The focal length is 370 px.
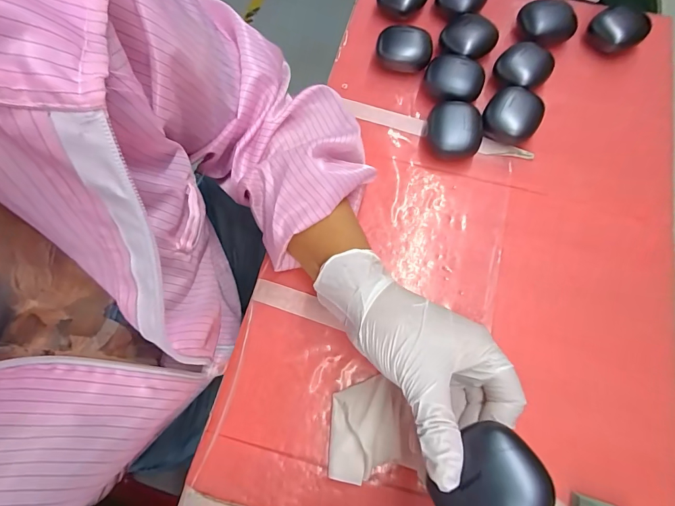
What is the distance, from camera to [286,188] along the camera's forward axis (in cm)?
26.5

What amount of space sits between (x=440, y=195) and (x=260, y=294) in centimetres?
18.7

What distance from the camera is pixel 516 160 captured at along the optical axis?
359 mm

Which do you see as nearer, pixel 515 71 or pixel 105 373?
pixel 105 373

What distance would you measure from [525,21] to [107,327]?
1.578ft

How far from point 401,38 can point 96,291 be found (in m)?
0.355

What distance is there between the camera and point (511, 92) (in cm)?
35.4

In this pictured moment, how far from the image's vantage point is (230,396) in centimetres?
29.6

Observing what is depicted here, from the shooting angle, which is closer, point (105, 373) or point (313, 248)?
point (105, 373)

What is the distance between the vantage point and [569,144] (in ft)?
1.217

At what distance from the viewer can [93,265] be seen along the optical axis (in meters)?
0.182

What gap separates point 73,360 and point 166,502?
1.688ft

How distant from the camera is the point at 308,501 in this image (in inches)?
10.71

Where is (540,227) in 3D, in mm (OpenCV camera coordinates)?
(183, -23, 336)

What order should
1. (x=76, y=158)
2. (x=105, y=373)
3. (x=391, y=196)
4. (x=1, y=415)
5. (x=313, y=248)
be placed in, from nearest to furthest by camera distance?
(x=76, y=158), (x=1, y=415), (x=105, y=373), (x=313, y=248), (x=391, y=196)

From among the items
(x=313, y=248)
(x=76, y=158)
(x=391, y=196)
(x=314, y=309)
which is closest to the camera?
(x=76, y=158)

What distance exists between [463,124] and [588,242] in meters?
0.152

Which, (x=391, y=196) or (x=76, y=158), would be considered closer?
(x=76, y=158)

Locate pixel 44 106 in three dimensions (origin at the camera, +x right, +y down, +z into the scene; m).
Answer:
(-0.099, -0.050, 0.126)

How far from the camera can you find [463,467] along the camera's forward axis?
0.614 feet

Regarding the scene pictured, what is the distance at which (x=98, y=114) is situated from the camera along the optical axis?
5.24 inches

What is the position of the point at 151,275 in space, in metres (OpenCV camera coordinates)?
(-0.087, 0.010, 0.176)

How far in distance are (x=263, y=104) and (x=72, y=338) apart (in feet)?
0.675
